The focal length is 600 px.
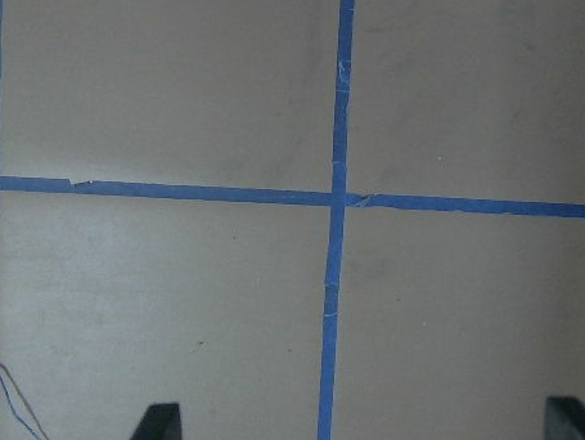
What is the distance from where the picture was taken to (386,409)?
0.447 metres

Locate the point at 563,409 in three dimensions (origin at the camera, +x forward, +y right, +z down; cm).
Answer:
(13.5, 6.2, 4.3)

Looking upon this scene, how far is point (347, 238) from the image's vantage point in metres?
0.432

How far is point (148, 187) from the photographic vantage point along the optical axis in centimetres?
42.9

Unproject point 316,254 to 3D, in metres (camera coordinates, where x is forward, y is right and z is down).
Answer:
(0.433, 0.018, 0.025)

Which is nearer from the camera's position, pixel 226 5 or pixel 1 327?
pixel 226 5

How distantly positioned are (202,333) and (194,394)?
1.81 inches

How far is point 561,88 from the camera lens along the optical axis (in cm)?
41.6

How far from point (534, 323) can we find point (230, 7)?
1.036ft

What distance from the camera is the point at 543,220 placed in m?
0.428

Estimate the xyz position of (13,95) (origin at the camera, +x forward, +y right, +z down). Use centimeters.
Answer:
(42.3, -19.5, -8.7)

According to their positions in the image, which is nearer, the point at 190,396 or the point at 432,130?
the point at 432,130

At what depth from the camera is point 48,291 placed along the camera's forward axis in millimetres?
440

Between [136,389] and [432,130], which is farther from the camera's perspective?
[136,389]

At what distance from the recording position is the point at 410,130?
0.421 metres

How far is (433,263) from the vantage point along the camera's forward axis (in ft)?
1.420

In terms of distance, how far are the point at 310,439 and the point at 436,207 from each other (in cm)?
19.5

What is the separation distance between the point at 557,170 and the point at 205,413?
312mm

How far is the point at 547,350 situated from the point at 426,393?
0.095 m

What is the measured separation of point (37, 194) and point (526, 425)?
39.5 cm

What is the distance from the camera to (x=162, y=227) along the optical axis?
0.433 m
